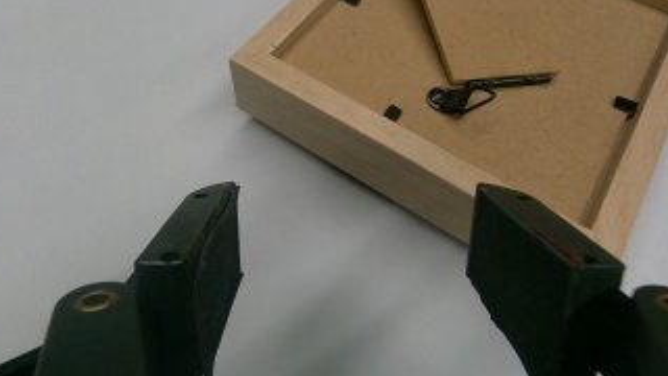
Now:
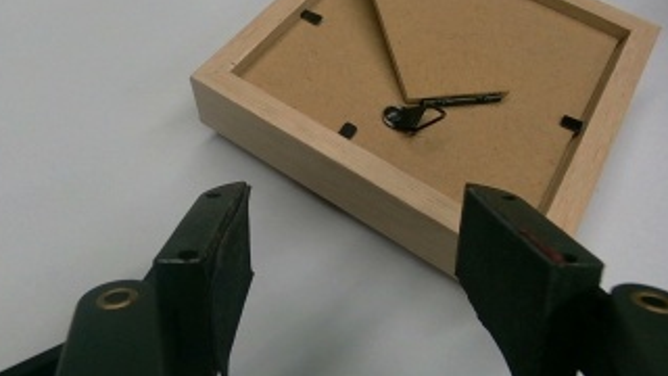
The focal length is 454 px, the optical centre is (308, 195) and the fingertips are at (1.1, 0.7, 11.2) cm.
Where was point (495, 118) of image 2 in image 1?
[544, 99]
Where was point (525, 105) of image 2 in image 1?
[575, 86]
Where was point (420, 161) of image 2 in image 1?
[469, 144]
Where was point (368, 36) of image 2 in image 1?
[409, 17]
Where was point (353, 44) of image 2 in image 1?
[395, 25]
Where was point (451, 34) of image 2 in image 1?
[497, 13]
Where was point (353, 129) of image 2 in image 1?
[398, 112]
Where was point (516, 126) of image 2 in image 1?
[567, 107]
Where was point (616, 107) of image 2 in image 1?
out of view
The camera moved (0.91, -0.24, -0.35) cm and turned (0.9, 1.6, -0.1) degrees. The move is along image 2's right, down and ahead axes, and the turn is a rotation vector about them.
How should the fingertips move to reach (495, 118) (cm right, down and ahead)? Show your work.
In image 1: (544, 99)
Lens distortion: small
Without the rotation = (544, 99) rotated by (-0.9, -1.6, 0.1) degrees = (528, 108)
Shift in x = 528 - 495 = 33 px
Pixels from centre = 528 - 308 = 220 px
Depth = (focal length · move right - pixels from centre · move ahead) / shift = (454 · 0.91 - 220 · (-0.35)) / 33 = (413.14 - (-77)) / 33 = 490.14 / 33 = 14.9 cm
Right of the camera = (x - centre x) · depth / focal length = (495 - 308) · 14.9 / 454 = 6.1 cm
Down from the camera = (y - centre y) · depth / focal length = (118 - 195) · 14.9 / 454 = -2.5 cm
From the fingertips = (right, down, depth) - fingertips = (6.1, -2.5, 14.9) - (1.1, 0.7, 11.2) = (5.0, -3.2, 3.7) cm
Between the fingers? no
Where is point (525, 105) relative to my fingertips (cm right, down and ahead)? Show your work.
In image 1: (575, 86)
Lens distortion: small
Without the rotation = (575, 86) rotated by (-0.9, -1.6, 0.1) degrees = (557, 96)
Shift in x = 557 - 525 = 32 px
Pixels from centre = 557 - 308 = 249 px
Depth = (focal length · move right - pixels from centre · move ahead) / shift = (454 · 0.91 - 249 · (-0.35)) / 32 = (413.14 - (-87.15)) / 32 = 500.29 / 32 = 15.6 cm
Right of the camera = (x - centre x) · depth / focal length = (525 - 308) · 15.6 / 454 = 7.5 cm
Down from the camera = (y - centre y) · depth / focal length = (105 - 195) · 15.6 / 454 = -3.1 cm
From the fingertips = (right, down, depth) - fingertips = (7.5, -3.1, 15.6) - (1.1, 0.7, 11.2) = (6.4, -3.8, 4.4) cm
Between the fingers? no
